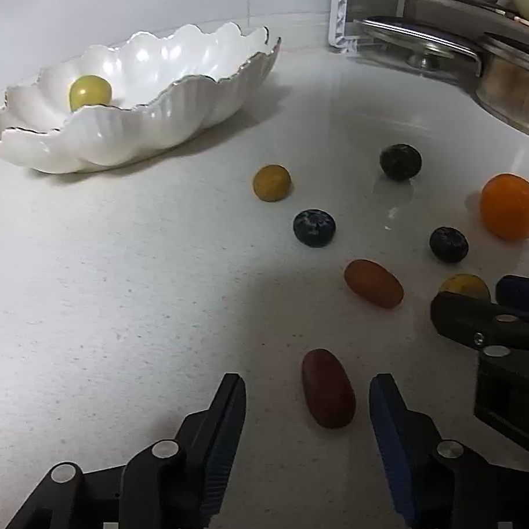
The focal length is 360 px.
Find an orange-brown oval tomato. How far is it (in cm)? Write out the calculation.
Location: (373, 284)
Edge pixels: (346, 267), (402, 300)
Span in pixels = √((402 − 346)² + (300 − 267)²) = 65 px
Real span ≈ 3.0 cm
Distance = focal length × real span ÷ span in pixels = 360 × 3.0 ÷ 65 = 16.6 cm
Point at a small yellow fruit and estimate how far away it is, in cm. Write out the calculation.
Location: (271, 182)
Edge pixels: (252, 183), (292, 183)
Span in pixels = 292 − 252 = 40 px
Real span ≈ 2.4 cm
Distance = focal length × real span ÷ span in pixels = 360 × 2.4 ÷ 40 = 21.6 cm
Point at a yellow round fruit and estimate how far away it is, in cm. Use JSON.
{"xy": [464, 284], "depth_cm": 15.2}
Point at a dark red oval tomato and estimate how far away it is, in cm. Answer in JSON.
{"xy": [328, 388], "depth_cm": 12.7}
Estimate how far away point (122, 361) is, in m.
0.141
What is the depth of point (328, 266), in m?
0.181
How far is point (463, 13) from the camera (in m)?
0.433
